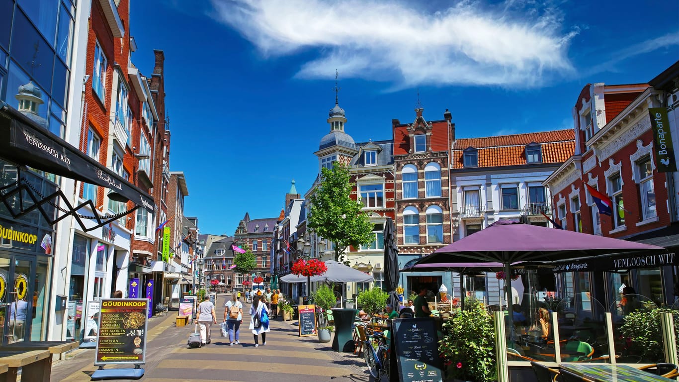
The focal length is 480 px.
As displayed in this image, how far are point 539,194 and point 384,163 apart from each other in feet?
37.8

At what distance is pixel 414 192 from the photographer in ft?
116

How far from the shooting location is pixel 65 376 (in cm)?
959

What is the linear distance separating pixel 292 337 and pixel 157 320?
41.2ft

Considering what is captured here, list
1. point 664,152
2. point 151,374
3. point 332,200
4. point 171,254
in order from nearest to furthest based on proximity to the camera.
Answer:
point 151,374 < point 664,152 < point 332,200 < point 171,254

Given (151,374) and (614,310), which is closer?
(614,310)

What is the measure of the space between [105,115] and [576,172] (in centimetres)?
1912

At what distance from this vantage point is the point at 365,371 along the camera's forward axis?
10.4 meters

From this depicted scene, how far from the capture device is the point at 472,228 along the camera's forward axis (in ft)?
111

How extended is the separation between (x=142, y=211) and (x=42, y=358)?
21.4 metres

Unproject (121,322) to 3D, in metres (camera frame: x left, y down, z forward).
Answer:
(4.27, 2.57, 9.48)

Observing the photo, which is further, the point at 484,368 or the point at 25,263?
the point at 25,263

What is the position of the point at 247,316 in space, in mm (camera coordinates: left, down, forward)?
(5637, 7684, 29797)

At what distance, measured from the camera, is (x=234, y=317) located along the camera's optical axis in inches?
559

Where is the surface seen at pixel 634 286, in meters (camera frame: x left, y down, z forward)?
(-9.92, 3.21, 16.33)

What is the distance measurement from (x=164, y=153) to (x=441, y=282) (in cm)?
2239

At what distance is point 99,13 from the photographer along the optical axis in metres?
15.0

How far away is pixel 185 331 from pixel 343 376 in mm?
12259

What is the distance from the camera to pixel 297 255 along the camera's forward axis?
43.4 metres

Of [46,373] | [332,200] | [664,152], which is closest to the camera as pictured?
[46,373]

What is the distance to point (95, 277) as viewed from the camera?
16859 mm

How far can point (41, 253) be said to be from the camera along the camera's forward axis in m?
10.6
